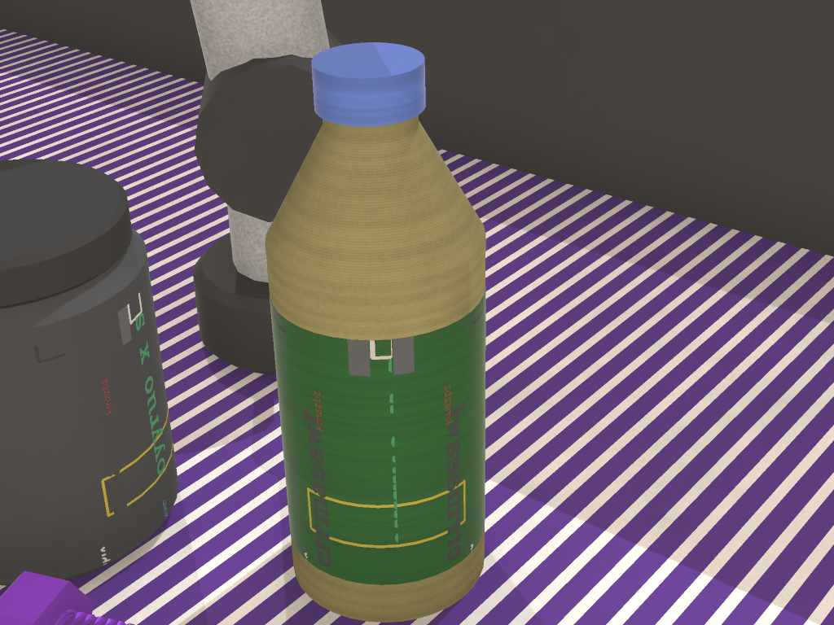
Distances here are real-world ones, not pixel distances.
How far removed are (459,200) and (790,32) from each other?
288 millimetres

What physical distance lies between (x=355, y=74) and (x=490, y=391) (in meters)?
0.206

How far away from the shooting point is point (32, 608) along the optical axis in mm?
363

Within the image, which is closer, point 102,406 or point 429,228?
point 429,228

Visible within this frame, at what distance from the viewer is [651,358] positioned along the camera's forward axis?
0.532 meters

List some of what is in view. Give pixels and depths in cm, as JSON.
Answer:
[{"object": "bottle", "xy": [379, 349], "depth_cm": 35.2}]

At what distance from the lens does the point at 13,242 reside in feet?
1.225

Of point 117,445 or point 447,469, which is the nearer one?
point 447,469

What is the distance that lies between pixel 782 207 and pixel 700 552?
0.810 feet

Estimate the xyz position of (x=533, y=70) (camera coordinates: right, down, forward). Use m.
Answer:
(0.060, -0.126, 0.679)

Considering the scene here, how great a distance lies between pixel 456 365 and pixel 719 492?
0.449 ft

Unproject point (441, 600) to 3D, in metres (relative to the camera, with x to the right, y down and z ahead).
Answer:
(0.008, 0.089, 0.402)

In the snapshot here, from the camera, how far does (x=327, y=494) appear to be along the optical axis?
381 mm

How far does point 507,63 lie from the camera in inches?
27.07

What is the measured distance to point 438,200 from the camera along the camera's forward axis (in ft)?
1.149

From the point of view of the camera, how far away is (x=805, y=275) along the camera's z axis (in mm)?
592

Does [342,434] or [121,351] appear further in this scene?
[121,351]

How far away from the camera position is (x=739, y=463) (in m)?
0.468
